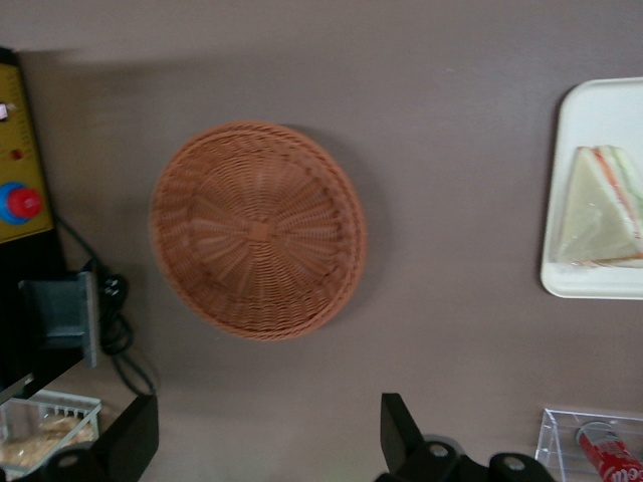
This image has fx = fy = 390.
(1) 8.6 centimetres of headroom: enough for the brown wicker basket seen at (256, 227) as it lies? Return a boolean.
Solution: true
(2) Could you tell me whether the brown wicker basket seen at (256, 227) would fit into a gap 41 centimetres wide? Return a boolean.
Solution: true
